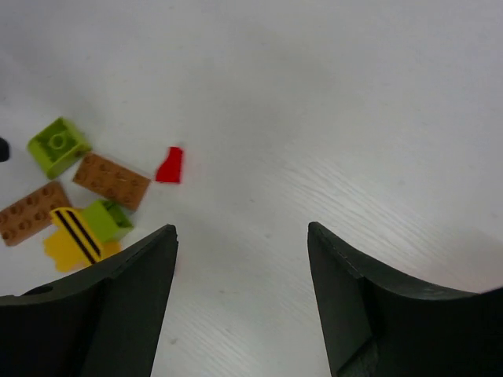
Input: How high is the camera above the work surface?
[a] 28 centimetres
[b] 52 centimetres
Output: a
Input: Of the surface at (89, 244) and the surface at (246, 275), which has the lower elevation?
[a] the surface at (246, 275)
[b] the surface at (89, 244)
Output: a
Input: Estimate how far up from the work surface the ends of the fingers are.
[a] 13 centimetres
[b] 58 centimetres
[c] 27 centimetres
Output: a
